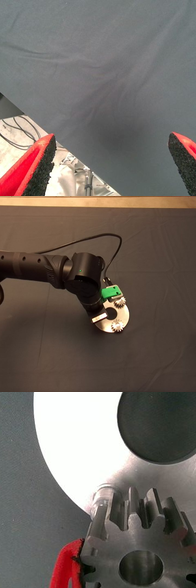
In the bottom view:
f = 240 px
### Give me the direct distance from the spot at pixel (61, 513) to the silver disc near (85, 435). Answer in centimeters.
5.1

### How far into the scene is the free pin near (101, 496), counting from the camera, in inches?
4.8

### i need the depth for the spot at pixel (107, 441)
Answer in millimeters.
124

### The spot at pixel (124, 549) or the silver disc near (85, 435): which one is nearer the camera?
spot at pixel (124, 549)

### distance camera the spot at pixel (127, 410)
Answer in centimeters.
12.5

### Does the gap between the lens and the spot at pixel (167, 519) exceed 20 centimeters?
no

